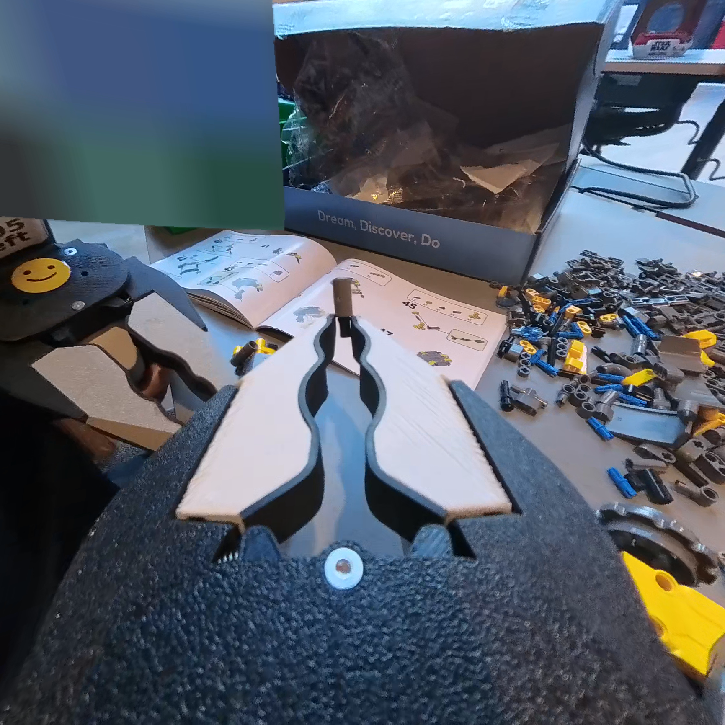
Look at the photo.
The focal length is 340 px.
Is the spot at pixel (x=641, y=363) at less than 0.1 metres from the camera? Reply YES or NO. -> NO
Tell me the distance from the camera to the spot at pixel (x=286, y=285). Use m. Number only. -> 0.317
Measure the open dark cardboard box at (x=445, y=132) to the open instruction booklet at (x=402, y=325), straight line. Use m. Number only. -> 0.255
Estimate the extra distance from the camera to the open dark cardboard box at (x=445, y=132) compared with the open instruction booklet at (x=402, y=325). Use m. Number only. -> 0.094
